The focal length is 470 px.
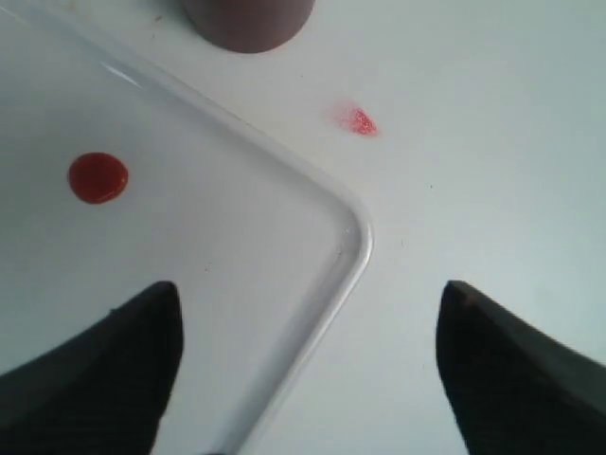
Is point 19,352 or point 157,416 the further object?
point 19,352

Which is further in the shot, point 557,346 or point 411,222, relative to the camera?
point 411,222

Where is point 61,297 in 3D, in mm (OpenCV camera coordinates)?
(-127, 46, 248)

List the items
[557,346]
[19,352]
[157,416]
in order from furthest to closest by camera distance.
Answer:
[19,352] > [157,416] > [557,346]

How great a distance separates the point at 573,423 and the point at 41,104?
26.7cm

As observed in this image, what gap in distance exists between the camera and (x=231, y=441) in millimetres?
250

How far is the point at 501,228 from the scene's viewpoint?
0.259 meters

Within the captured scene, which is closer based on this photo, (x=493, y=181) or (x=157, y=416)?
(x=157, y=416)

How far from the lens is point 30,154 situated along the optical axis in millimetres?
247

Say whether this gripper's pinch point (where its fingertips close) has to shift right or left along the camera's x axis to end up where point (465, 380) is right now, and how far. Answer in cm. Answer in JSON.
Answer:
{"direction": "right", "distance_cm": 3.4}

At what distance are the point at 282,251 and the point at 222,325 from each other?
1.99 inches

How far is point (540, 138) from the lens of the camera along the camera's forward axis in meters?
0.260

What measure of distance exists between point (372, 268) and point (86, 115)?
6.83 inches

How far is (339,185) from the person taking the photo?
25.0 centimetres

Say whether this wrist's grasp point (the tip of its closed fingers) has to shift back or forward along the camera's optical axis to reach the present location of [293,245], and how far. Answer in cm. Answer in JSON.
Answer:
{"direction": "forward", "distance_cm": 13.2}

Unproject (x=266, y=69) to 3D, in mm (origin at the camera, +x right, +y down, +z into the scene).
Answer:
(-20, -75, 253)

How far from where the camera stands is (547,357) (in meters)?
0.080

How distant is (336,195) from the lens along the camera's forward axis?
9.76 inches

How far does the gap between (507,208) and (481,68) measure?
0.255 ft

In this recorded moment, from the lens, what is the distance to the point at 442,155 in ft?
0.844

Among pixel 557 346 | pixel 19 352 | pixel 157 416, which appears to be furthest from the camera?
pixel 19 352

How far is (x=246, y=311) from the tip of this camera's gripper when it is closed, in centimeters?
13.6

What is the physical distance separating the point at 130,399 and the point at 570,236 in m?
0.249

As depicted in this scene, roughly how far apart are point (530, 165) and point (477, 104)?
1.75 inches

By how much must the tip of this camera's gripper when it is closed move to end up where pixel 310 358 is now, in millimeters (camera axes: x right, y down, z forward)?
(2, 48, 134)

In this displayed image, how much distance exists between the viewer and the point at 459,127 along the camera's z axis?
0.845 ft

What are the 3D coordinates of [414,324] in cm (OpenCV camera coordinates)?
(6.1, 6.3, 25.7)
